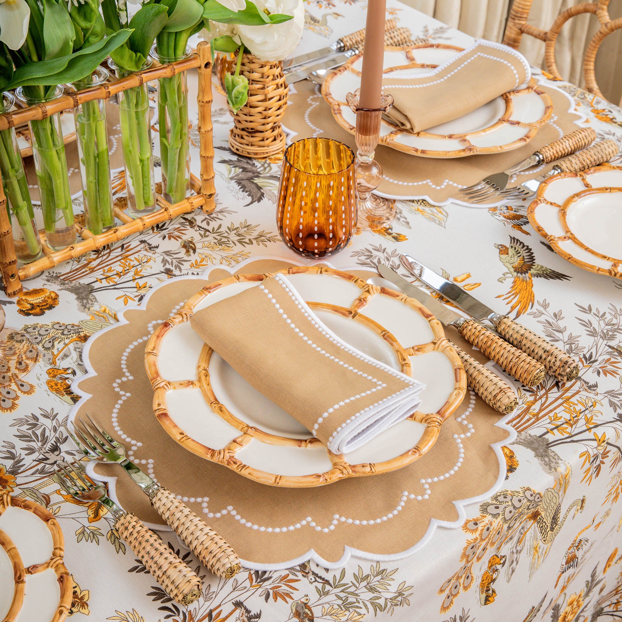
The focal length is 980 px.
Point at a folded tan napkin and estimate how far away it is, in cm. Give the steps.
Location: (306, 365)
Edges: (212, 304), (395, 421)
Span in the image = √((395 - 212)² + (421 - 304)²) = 217 px
Actual span ≈ 19.1 cm
Distance from the camera = focal length × actual span / span in the image = 980 × 19.1 / 217 = 86.3 cm
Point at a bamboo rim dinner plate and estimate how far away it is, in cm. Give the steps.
Location: (269, 428)
Edges: (155, 401), (461, 366)
Span in the image = √((461 - 155)² + (401 - 366)²) = 308 px
Actual span ≈ 27.4 cm
Distance from the camera = focal length × actual span / span in the image = 980 × 27.4 / 308 = 87.2 cm
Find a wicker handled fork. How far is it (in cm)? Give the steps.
Location: (160, 502)
Edges: (74, 421), (236, 571)
Span in the image = √((236 - 74)² + (571 - 421)²) = 221 px
Actual span ≈ 17.8 cm
Distance from the camera = focal length × actual span / span in the image = 980 × 17.8 / 221 = 78.9 cm
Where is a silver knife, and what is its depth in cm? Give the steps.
Location: (499, 322)
Edges: (400, 257), (576, 375)
Span in the image = √((576 - 400)² + (375 - 257)²) = 212 px
Actual span ≈ 20.9 cm
Distance from the camera = focal length × actual span / span in the image = 980 × 20.9 / 212 = 96.6 cm
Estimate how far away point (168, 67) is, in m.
0.98
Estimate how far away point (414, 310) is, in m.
0.95
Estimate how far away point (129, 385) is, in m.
0.92
